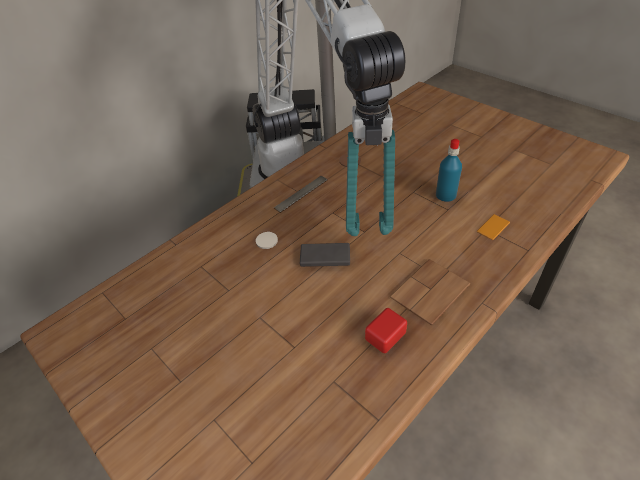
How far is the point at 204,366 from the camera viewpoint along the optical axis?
100.4 centimetres

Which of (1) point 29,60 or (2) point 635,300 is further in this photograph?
(2) point 635,300

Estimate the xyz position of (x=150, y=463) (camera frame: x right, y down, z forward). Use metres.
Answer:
(-0.320, 0.422, 0.867)

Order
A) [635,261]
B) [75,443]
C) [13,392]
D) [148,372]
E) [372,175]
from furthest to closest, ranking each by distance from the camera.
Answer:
1. [635,261]
2. [13,392]
3. [75,443]
4. [372,175]
5. [148,372]

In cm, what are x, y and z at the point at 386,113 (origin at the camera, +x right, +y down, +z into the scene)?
(13.0, -24.7, 89.7)

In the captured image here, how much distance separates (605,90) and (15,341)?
3.545 meters

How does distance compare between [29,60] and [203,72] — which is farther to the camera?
[203,72]

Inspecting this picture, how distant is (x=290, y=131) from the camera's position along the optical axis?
5.657 feet

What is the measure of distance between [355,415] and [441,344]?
0.248 meters

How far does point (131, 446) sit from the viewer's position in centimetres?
89.2

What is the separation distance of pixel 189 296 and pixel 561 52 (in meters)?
2.955

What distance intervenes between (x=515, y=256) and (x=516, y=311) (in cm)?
90.2

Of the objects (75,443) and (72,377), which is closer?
(72,377)

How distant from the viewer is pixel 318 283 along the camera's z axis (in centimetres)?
114.6

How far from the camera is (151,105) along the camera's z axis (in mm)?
1935

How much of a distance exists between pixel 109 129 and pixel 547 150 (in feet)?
5.344

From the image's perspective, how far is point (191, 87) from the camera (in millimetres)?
2031

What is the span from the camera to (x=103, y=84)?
175.2cm

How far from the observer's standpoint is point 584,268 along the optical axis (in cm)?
209.7

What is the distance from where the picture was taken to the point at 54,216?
1.860 metres

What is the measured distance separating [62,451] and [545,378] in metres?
1.804

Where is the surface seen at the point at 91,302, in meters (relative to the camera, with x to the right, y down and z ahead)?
(-0.571, 0.156, 1.149)

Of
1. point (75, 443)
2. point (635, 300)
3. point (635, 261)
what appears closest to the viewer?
point (75, 443)
